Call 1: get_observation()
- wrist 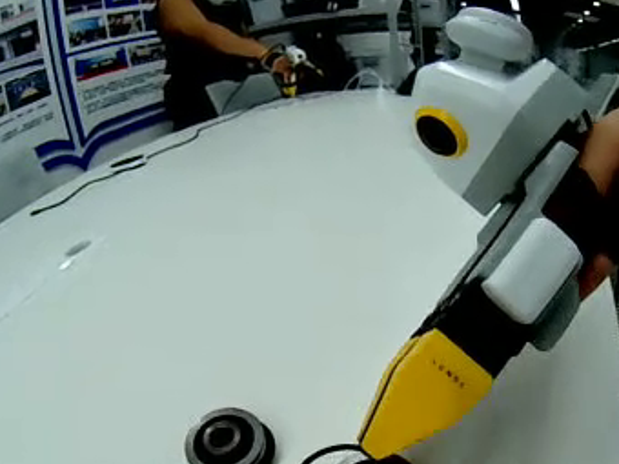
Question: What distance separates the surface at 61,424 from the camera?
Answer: 19.8 cm

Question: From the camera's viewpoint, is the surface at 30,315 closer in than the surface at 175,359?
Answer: no

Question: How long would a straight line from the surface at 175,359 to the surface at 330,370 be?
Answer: 10.9 cm

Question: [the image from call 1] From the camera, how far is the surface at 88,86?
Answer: 198.7 cm

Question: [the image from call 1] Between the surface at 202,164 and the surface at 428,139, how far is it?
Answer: 62.6 cm

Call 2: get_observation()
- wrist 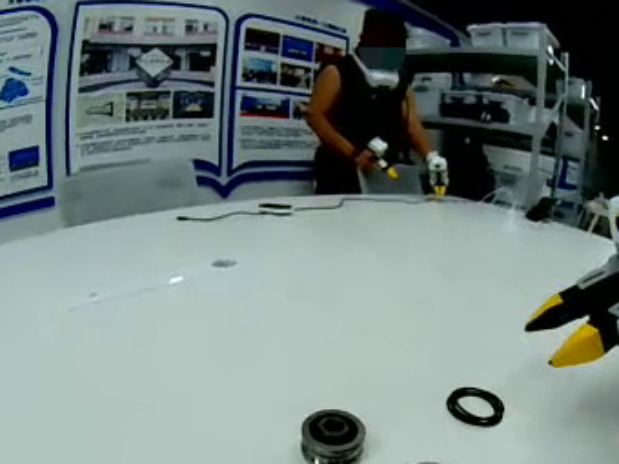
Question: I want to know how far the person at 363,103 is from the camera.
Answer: 157.9 cm

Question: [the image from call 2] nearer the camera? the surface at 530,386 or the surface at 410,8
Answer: the surface at 530,386

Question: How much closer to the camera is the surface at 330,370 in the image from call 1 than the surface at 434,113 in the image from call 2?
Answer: 252.1 cm

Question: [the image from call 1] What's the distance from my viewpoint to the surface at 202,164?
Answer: 73.4 cm

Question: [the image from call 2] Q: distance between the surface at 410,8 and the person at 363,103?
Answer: 226.9 cm

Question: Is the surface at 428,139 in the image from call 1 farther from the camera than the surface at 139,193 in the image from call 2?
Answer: no

